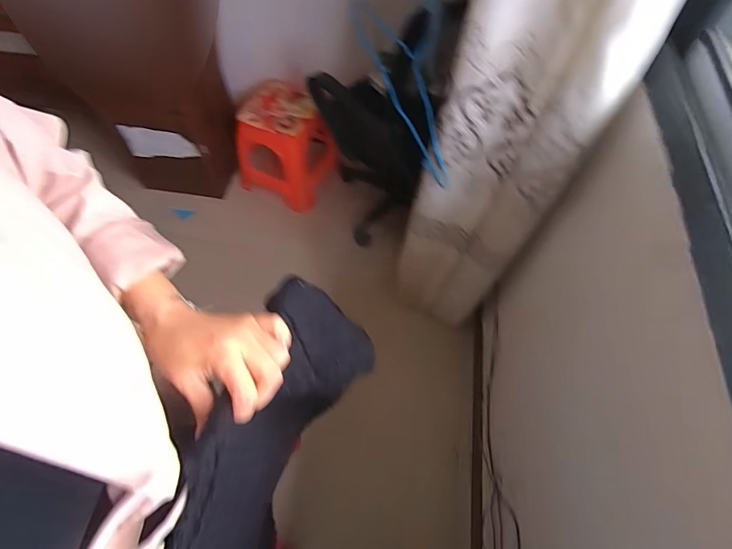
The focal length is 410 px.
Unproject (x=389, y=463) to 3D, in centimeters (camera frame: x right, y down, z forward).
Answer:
(7.5, 60.6, 131.7)

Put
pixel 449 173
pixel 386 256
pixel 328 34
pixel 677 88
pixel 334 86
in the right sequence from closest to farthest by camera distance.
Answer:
pixel 677 88 → pixel 449 173 → pixel 334 86 → pixel 328 34 → pixel 386 256

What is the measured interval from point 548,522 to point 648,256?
1.951ft

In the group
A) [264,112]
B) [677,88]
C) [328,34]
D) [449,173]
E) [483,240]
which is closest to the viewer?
[677,88]

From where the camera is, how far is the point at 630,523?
79.4cm

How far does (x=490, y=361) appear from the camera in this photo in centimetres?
115.9

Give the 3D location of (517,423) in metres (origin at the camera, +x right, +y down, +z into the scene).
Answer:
(0.374, 0.369, 1.015)

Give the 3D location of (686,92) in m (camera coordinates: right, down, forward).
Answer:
(0.454, -0.258, 0.579)

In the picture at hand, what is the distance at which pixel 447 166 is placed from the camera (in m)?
0.831

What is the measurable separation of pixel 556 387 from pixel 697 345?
0.959 feet

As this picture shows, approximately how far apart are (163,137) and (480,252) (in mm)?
1126

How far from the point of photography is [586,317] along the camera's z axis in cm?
95.3

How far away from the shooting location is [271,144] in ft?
4.766

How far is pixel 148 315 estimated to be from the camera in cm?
32.2

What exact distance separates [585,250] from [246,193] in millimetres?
1273

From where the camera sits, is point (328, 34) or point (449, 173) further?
point (328, 34)

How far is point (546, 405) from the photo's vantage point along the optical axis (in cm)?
98.7

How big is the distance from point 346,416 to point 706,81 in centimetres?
131.2

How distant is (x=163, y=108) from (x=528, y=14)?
1184mm

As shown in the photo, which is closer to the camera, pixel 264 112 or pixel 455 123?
pixel 455 123

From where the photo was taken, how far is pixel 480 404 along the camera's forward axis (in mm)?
1166

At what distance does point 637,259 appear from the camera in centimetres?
85.7

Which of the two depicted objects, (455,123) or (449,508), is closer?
(455,123)
